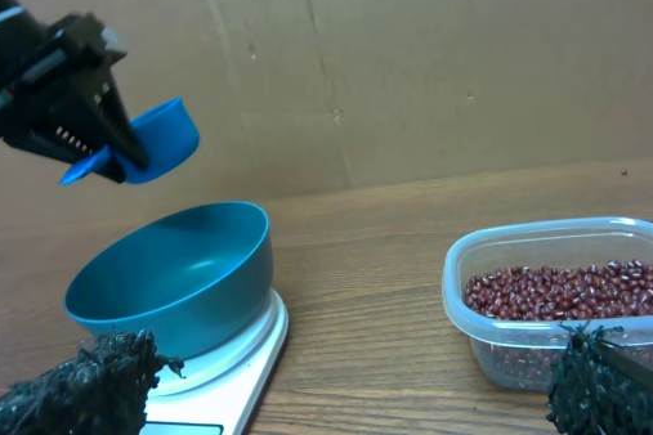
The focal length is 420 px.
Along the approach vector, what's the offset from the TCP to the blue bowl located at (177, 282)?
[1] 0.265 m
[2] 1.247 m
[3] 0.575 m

[1] 0.265 m

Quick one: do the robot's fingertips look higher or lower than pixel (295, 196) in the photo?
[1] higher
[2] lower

[2] lower

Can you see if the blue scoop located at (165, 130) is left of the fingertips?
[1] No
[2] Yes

[2] Yes

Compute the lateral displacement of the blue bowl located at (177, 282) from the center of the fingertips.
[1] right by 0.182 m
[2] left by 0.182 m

[2] left by 0.182 m

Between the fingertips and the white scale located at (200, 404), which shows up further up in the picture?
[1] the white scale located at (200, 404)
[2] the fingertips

[2] the fingertips

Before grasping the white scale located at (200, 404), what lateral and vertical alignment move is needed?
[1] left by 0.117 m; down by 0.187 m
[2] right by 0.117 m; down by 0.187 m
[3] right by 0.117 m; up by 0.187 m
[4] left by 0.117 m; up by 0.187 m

[1] left by 0.117 m; down by 0.187 m

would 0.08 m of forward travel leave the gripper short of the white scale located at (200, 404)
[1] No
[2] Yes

[2] Yes

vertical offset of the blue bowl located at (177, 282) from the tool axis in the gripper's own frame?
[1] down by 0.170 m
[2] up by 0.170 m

[1] down by 0.170 m

